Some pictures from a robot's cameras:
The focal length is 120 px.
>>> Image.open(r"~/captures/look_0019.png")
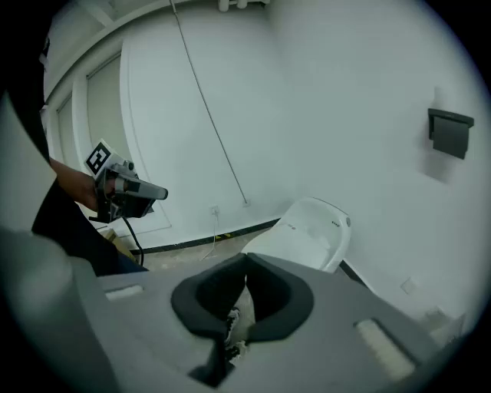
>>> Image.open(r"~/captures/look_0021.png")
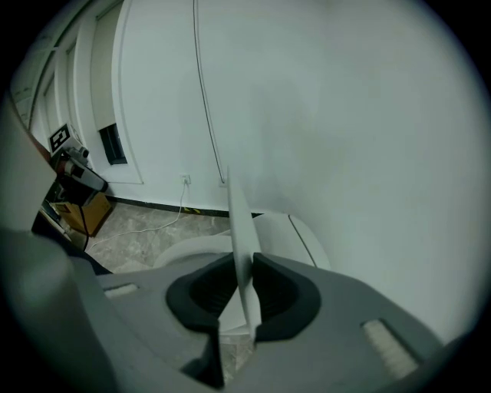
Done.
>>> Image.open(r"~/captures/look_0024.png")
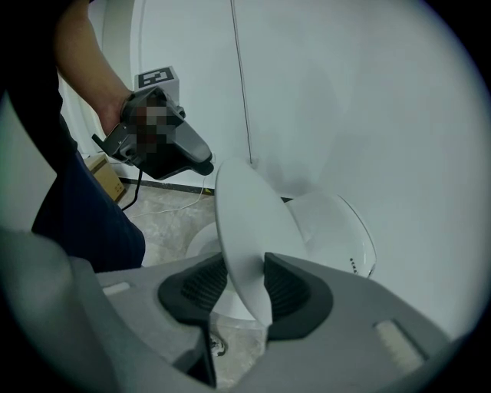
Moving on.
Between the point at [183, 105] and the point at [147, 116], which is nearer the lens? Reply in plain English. In this photo, of the point at [147, 116] and the point at [183, 105], the one closer to the camera is the point at [147, 116].
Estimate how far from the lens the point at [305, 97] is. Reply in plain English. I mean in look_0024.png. The point at [305, 97] appears at a camera distance of 55.7 cm.
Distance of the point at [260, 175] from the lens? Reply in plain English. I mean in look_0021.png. The estimated depth of the point at [260, 175] from the camera is 93.5 cm.
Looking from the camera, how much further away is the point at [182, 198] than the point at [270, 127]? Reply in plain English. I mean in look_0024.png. The distance from the camera to the point at [182, 198] minus the distance to the point at [270, 127] comes out to 40.8 cm.
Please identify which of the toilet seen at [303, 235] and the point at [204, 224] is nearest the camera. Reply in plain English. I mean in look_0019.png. Looking at the toilet seen at [303, 235] and the point at [204, 224], the camera sits closer to the toilet seen at [303, 235].
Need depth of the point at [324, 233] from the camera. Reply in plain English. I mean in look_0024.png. Measured from the camera, the point at [324, 233] is 36.4 cm away.
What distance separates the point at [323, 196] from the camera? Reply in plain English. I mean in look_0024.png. Relative to the camera, the point at [323, 196] sits at a depth of 38.7 cm.
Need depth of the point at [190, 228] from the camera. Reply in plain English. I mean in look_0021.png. The image puts the point at [190, 228] at a depth of 104.8 cm.
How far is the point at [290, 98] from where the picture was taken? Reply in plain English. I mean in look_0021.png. As far as I can tell, the point at [290, 98] is 59.1 cm from the camera.
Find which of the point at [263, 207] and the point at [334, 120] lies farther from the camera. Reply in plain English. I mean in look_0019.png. Of the point at [263, 207] and the point at [334, 120], the more remote from the camera is the point at [263, 207].
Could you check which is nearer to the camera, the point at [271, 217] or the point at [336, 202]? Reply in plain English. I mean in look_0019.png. Comparing the point at [271, 217] with the point at [336, 202], the nearer to the camera is the point at [336, 202].
